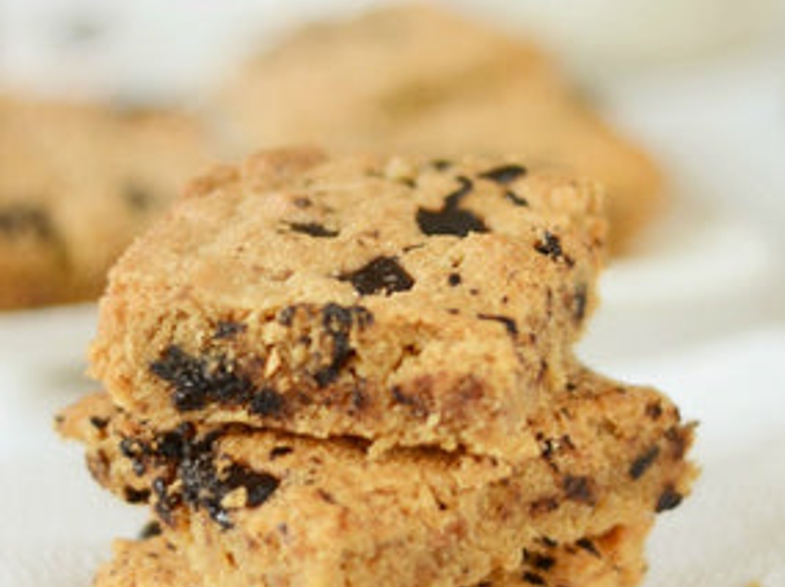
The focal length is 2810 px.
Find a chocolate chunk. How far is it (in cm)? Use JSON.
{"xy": [210, 384], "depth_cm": 31.7}
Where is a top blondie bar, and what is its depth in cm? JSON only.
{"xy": [356, 299], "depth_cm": 31.7}
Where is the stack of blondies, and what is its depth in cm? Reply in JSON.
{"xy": [373, 453], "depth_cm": 31.4}
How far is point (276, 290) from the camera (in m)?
0.32
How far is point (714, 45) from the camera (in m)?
0.64
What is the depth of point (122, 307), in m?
0.32
